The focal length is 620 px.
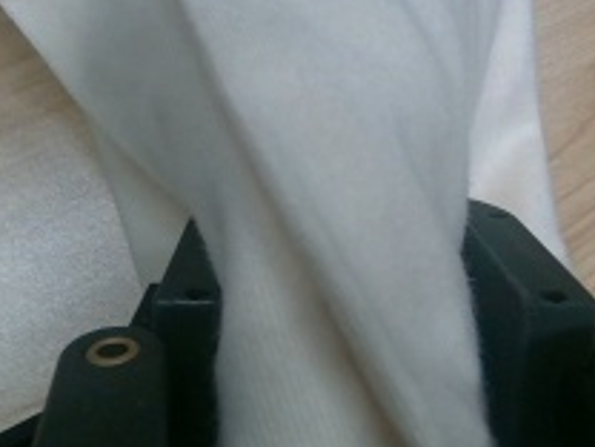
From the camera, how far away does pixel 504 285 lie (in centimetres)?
7.5

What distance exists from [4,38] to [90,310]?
0.196 feet

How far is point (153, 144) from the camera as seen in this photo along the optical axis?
0.091 meters

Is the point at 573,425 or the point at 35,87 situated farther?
the point at 35,87

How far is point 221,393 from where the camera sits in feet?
0.248

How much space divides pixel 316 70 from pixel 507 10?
0.197 feet

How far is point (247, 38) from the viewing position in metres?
0.071

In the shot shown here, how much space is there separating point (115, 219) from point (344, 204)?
58 mm

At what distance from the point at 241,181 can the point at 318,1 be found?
0.077 feet

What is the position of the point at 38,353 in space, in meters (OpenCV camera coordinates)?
(-0.045, 0.022, 0.107)

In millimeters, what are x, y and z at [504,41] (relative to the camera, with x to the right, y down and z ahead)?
(37, -33, 111)

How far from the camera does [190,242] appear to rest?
88 mm

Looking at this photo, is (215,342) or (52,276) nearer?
(215,342)

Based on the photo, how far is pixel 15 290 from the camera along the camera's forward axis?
0.360 ft

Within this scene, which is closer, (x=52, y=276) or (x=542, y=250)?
(x=542, y=250)

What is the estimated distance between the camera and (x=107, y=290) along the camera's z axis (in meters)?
0.112

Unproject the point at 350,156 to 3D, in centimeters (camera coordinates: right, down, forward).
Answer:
(0.6, -0.8, 7.1)

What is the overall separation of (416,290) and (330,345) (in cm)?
1.2

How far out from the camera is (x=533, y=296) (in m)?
0.070

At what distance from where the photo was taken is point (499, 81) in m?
0.108

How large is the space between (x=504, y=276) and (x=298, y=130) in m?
0.030
